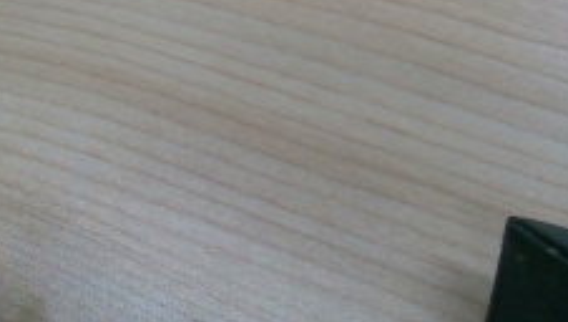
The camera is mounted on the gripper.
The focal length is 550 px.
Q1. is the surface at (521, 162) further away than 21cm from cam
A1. Nope

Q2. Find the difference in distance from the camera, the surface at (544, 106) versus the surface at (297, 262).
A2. About 2.6cm

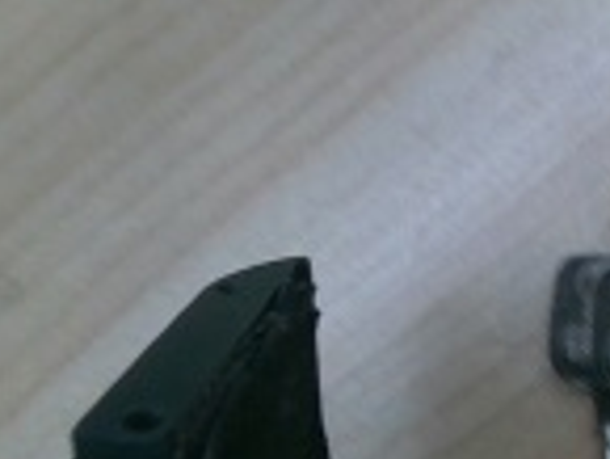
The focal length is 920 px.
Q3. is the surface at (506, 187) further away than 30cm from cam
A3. Nope

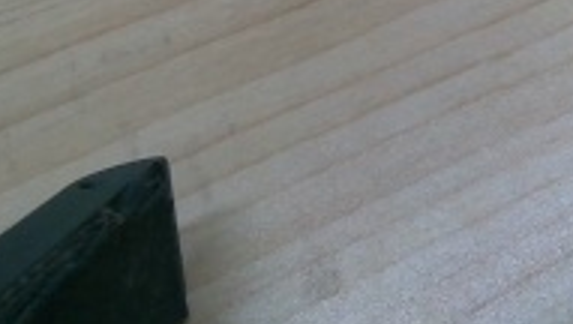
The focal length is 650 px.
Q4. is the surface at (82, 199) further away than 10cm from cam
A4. Nope

